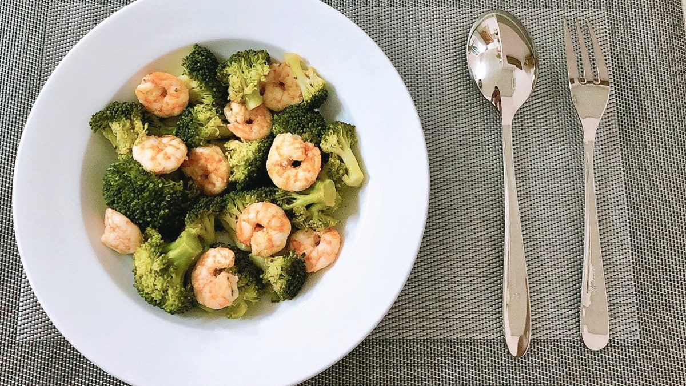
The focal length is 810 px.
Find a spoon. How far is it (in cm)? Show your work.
Location: (508, 92)
Edges: (497, 10), (519, 356)
Size in the image = √((519 - 497)² + (356 - 10)²) = 347 px
Physical size ≈ 20.7 cm
Depth = focal length · physical size / size in the image = 810 · 20.7 / 347 = 48.3 cm
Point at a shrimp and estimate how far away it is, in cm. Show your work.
Location: (215, 279)
Edges: (214, 309), (215, 248)
Size in the image = √((215 - 214)² + (309 - 248)²) = 61 px
Physical size ≈ 3.2 cm
Depth = focal length · physical size / size in the image = 810 · 3.2 / 61 = 42.5 cm
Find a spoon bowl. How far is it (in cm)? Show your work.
Location: (503, 61)
Edges: (493, 12), (511, 123)
Size in the image = √((511 - 493)² + (123 - 12)²) = 112 px
Physical size ≈ 6.8 cm
Depth = focal length · physical size / size in the image = 810 · 6.8 / 112 = 49.2 cm
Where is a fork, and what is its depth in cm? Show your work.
Location: (589, 118)
Edges: (586, 22), (594, 348)
Size in the image = √((594 - 586)² + (348 - 22)²) = 326 px
Physical size ≈ 19.2 cm
Depth = focal length · physical size / size in the image = 810 · 19.2 / 326 = 47.7 cm
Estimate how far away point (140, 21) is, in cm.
43.8
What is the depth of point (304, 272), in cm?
43.7
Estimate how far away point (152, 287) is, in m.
0.43
